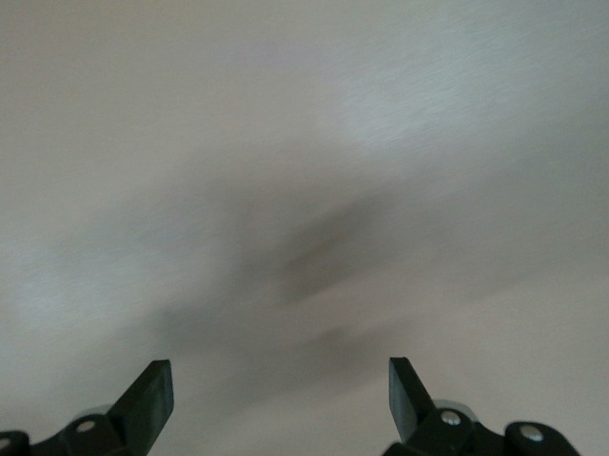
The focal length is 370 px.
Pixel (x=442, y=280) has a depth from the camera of 7.7 inches.
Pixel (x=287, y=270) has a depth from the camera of 8.0 inches.
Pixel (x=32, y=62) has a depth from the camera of 7.5 inches.
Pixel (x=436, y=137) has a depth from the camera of 7.2 inches.
